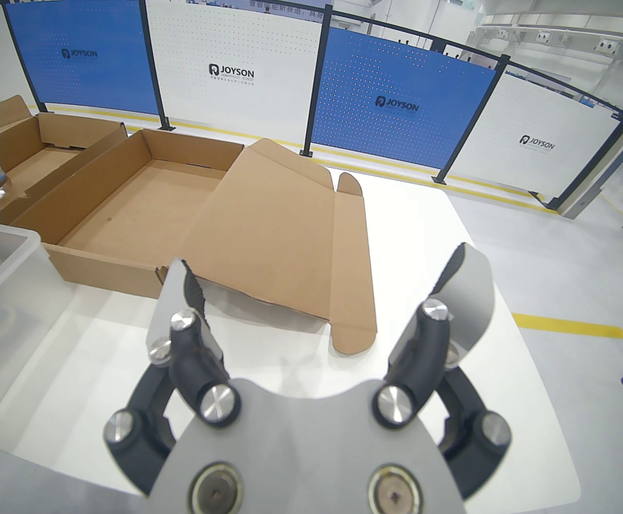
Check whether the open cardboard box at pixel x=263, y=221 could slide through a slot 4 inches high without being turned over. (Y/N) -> Y
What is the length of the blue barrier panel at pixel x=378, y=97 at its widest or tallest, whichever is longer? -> 54.9 inches
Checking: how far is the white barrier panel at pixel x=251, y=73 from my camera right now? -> 78.7 inches
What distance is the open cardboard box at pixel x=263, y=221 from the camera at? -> 13.5 inches
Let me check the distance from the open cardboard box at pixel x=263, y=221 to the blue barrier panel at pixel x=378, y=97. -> 88.0 inches
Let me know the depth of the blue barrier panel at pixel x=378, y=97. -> 80.2 inches
